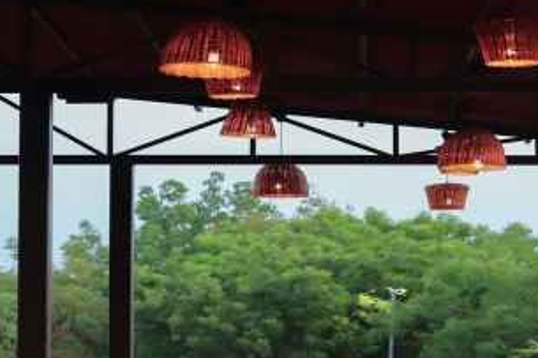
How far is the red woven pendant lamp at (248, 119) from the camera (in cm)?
761.3
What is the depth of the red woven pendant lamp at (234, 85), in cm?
715.2
